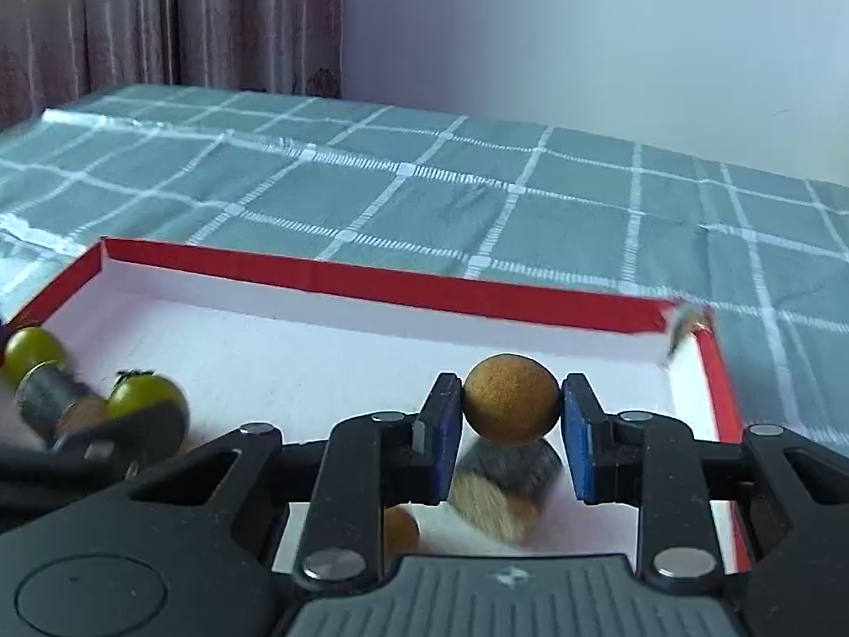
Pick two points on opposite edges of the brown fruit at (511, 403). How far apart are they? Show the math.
Actual size ≈ 2.1 cm
Edge pixels: (510, 444), (513, 354)
Size in pixels = √((513 − 510)² + (444 − 354)²) = 90 px
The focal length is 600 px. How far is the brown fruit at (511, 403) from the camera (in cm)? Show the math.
Distance from the camera = focal length × actual size ÷ size in pixels = 600 × 2.1 ÷ 90 = 14.0 cm
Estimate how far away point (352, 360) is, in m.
0.269
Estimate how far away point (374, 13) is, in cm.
124.3
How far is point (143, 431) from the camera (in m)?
0.144
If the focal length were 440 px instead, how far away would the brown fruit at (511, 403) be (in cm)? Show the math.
Distance from the camera = focal length × actual size ÷ size in pixels = 440 × 2.1 ÷ 90 = 10.3 cm
